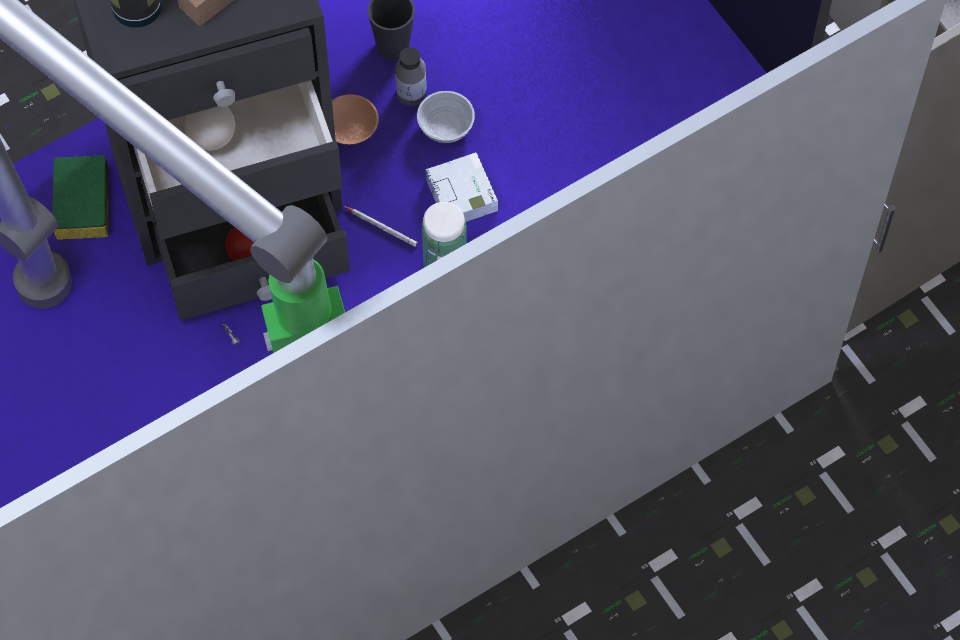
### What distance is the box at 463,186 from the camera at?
Somewhere near 361 cm.

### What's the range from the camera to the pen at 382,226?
Approximately 361 cm.

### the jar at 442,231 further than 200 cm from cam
Yes

